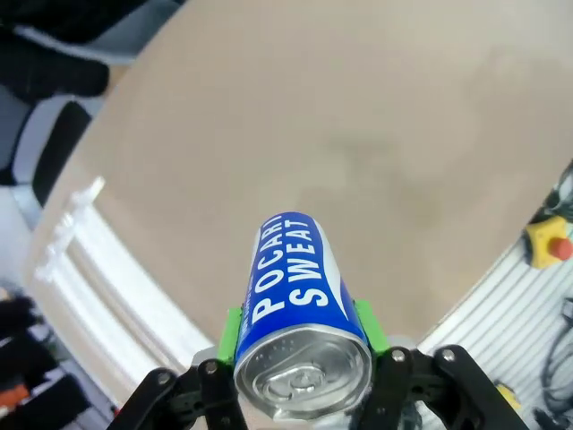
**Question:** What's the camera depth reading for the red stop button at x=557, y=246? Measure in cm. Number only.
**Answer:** 40.7

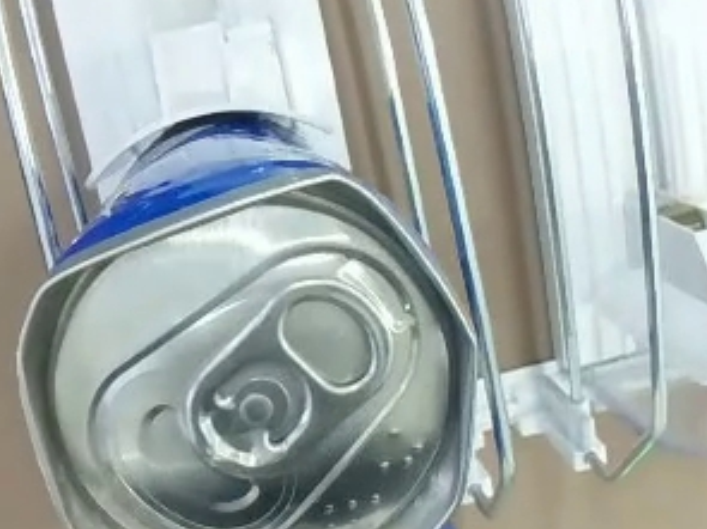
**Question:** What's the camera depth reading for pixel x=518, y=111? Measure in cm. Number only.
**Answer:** 23.3

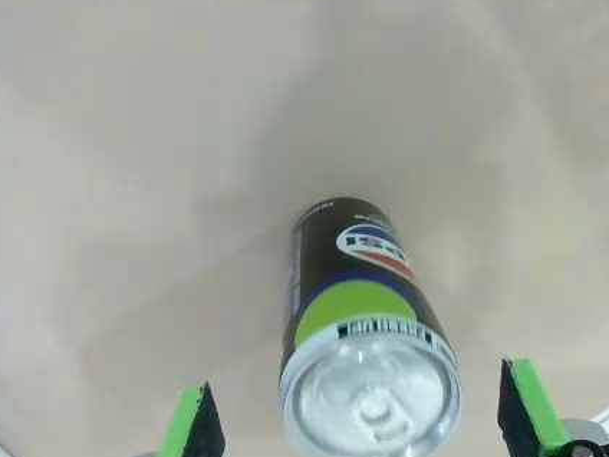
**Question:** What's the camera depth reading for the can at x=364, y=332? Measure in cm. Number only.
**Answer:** 13.7

